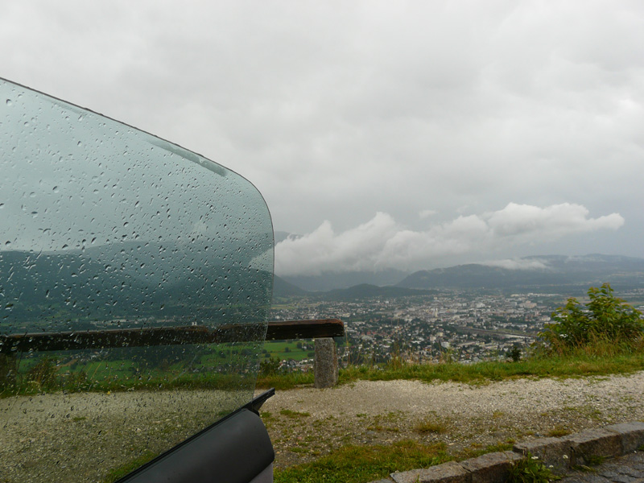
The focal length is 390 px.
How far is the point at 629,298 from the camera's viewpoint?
41562 mm

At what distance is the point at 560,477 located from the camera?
10.2ft

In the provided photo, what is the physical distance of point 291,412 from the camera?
16.2 feet

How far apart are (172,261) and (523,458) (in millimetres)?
3230

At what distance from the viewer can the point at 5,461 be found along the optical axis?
2.30 feet

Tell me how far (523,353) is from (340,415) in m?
5.68

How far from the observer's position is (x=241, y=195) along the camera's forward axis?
1.52 metres

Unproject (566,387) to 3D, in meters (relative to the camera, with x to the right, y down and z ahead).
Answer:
(3.38, 2.02, 5.41)

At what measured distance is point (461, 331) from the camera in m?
20.5

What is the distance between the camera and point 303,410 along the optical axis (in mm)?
5051

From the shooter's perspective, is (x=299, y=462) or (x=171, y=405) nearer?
(x=171, y=405)

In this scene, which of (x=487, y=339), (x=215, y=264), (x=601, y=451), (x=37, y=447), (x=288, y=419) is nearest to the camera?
(x=37, y=447)

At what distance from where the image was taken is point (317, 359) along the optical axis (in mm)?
6125

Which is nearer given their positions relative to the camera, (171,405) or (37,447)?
(37,447)

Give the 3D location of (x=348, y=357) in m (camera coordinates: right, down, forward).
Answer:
(0.53, 2.32, 7.86)

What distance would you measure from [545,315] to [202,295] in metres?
31.3

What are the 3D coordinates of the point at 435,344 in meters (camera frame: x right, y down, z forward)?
(2.62, 2.38, 9.00)

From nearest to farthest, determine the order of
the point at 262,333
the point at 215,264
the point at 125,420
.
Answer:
the point at 125,420 < the point at 215,264 < the point at 262,333

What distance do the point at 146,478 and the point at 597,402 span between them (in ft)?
18.0

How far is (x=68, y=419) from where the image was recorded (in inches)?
32.2

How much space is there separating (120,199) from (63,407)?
0.47 m

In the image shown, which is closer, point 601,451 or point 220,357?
point 220,357

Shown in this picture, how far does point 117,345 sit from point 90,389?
0.36 ft
